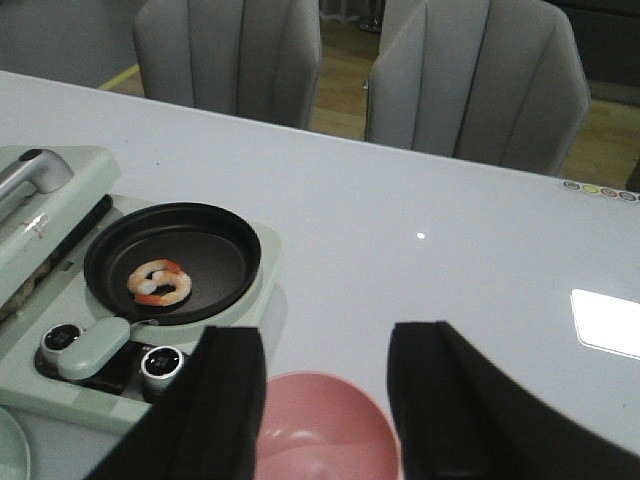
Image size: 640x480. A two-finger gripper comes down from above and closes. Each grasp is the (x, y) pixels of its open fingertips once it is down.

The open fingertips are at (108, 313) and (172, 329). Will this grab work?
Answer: No

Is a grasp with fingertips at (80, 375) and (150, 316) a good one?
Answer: No

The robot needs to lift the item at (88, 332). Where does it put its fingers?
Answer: [[47, 388], [150, 339]]

